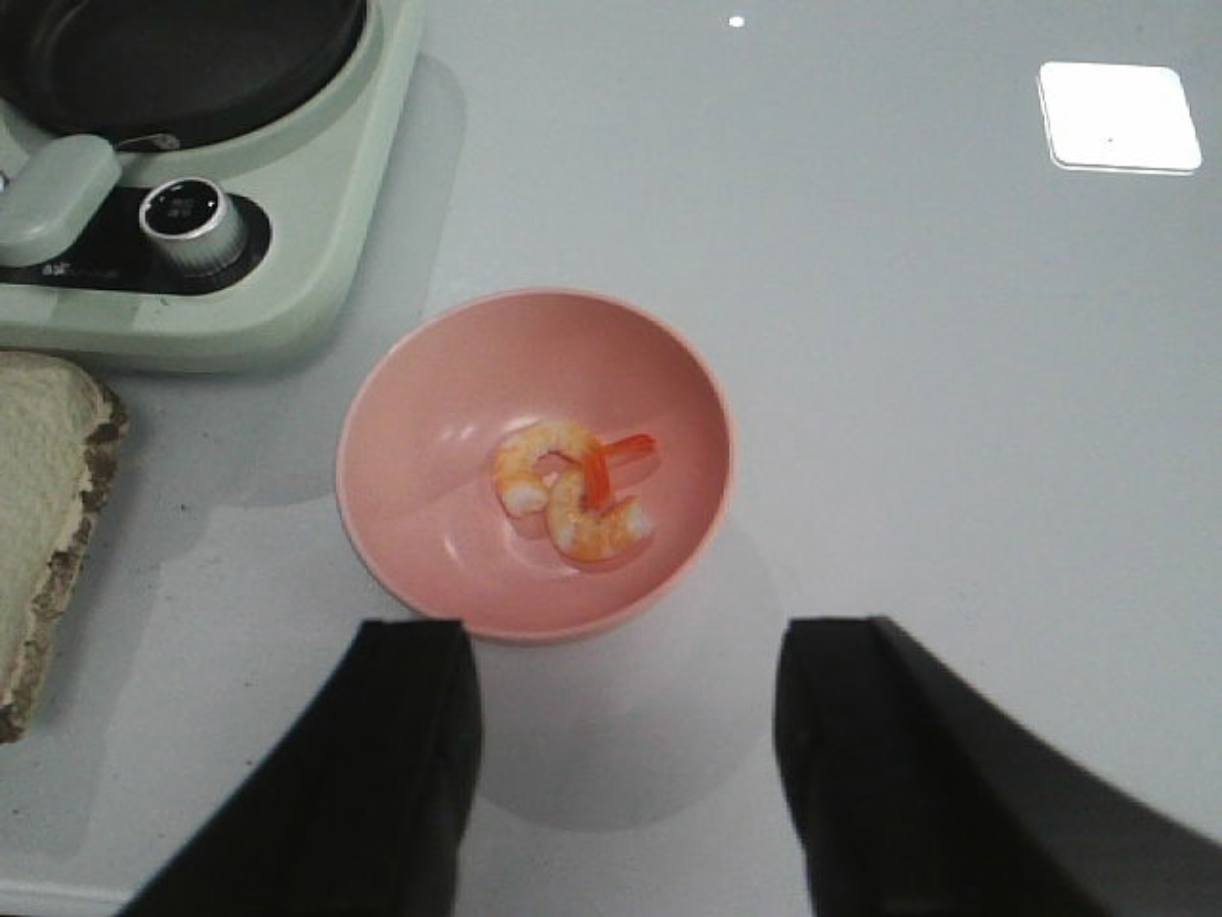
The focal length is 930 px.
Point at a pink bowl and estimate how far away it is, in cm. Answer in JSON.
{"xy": [506, 362], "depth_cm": 36.5}
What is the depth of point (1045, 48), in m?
0.498
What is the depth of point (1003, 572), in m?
0.353
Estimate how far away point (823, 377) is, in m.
0.399
